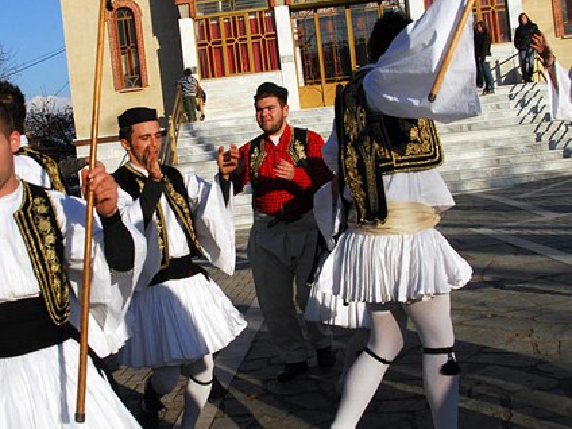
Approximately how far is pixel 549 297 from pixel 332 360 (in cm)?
239

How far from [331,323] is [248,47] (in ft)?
66.6

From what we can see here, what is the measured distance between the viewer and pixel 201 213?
4.99 metres

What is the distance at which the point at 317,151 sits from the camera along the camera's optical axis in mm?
6256

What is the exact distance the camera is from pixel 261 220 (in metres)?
6.38

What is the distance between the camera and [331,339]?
21.2ft

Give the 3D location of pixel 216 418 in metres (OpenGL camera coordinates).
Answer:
(-0.46, -1.34, -5.36)

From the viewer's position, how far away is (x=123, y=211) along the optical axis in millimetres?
3613

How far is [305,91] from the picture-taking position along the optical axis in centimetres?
2507

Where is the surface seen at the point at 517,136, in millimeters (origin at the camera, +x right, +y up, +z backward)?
(5432, 1840, -19502)

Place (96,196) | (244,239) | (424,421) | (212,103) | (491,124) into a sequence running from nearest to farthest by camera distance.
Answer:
(96,196), (424,421), (244,239), (491,124), (212,103)

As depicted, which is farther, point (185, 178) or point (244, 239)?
point (244, 239)

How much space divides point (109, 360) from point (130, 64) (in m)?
20.4

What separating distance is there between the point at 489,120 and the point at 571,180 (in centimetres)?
396

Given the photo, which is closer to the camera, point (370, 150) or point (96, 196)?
point (96, 196)

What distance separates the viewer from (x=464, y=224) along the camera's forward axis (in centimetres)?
1291

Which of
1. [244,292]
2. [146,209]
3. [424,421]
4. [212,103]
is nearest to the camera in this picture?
[146,209]

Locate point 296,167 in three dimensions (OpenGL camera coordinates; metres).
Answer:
(0.07, 0.35, -6.14)

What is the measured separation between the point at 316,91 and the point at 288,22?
91.8 inches

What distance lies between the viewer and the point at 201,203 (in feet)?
16.4

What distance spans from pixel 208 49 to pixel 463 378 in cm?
2023

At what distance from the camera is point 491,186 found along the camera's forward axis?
1773 cm

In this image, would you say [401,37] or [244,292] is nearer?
[401,37]
